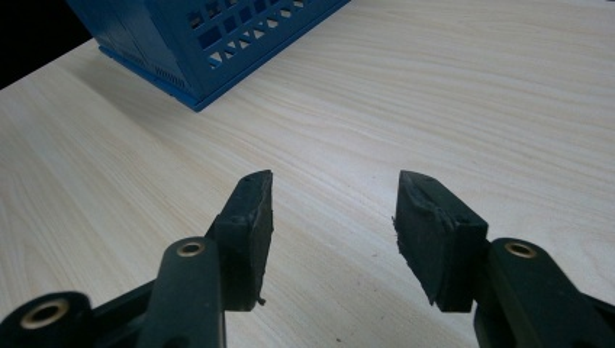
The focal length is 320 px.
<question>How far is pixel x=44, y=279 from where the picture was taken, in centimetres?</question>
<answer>19 cm</answer>
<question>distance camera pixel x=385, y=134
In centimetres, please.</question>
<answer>21 cm</answer>
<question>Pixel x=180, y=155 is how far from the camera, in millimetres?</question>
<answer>244 mm</answer>
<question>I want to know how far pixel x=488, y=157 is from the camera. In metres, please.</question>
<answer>0.19 m</answer>
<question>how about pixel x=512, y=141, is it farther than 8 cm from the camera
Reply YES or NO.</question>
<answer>YES</answer>
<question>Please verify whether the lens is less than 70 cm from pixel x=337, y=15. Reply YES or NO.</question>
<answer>YES</answer>
